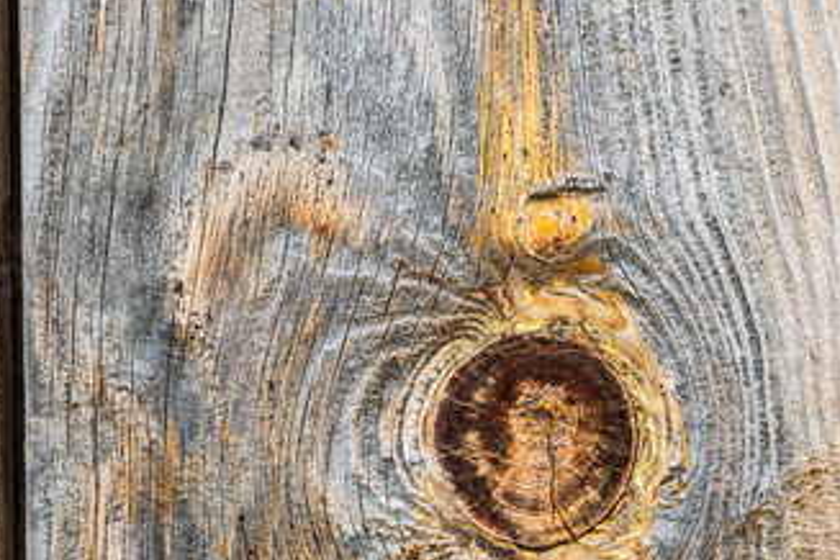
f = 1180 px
From this photo, how wide is the wood knot near (x=535, y=440)? No need to be exact. Answer: approximately 4 centimetres
